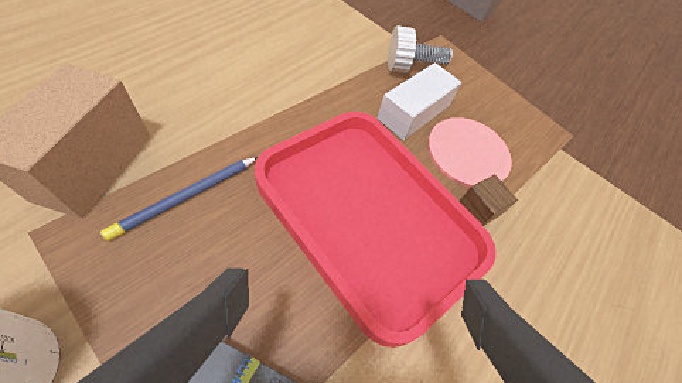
> The bolt sideways from the fingers: how far? (Unit: cm)
right 5.2
> The box located at <62, 140> sideways from the fingers: how far? (Unit: cm)
left 18.9
> The block located at <418, 101> sideways from the fingers: how far? (Unit: cm)
right 5.6
